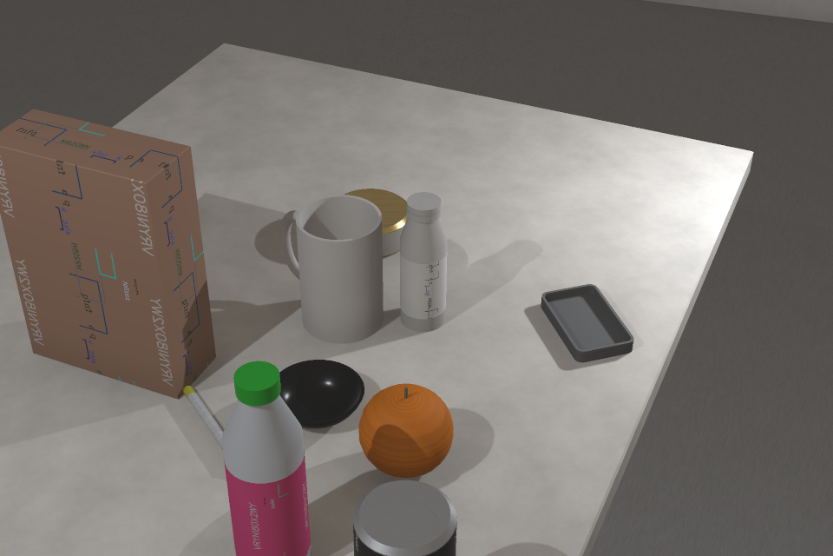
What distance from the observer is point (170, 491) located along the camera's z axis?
3.095ft

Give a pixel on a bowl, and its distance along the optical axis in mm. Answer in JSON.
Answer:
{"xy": [321, 392], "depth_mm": 1033}

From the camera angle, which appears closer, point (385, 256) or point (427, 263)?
point (427, 263)

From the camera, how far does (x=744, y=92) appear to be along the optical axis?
3.167 meters

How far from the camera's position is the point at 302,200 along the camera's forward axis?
1.289 meters

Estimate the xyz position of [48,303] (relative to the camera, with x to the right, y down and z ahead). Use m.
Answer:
(-0.316, 0.022, 1.031)

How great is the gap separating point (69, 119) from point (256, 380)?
33.2 centimetres

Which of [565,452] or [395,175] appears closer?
[565,452]

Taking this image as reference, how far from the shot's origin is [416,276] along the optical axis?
1.071 meters

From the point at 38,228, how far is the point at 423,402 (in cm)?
34.7

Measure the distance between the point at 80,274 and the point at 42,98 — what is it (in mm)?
2289

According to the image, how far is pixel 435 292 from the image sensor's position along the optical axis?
1083mm

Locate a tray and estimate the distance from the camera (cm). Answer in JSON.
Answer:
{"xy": [587, 323], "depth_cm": 111.3}

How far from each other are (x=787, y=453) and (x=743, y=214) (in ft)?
2.511

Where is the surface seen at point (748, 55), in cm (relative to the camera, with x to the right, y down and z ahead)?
(92.4, -62.0, 335.0)

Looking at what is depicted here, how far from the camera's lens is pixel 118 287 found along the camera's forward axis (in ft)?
3.220

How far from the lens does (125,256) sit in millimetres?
957

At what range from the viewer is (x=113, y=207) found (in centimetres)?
93.1

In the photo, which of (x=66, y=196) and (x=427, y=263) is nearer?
(x=66, y=196)
